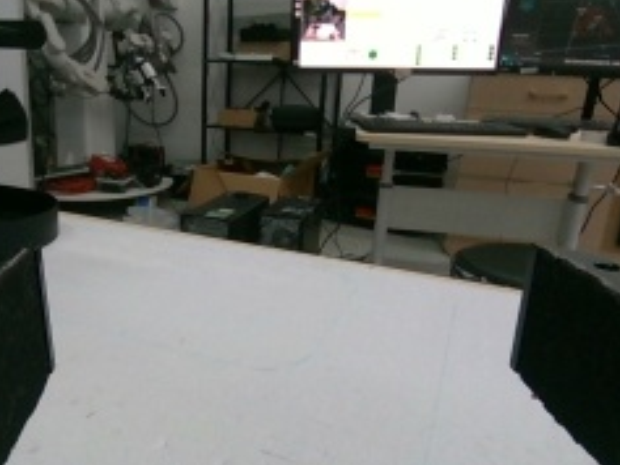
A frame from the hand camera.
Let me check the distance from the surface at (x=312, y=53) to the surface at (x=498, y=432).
Around 1.62m
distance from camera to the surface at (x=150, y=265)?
Around 0.45m
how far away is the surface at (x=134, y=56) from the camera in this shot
Around 2.97m
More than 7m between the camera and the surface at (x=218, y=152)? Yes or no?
No
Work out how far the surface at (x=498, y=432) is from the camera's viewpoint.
Around 0.28m
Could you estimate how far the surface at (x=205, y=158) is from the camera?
Around 3.37m
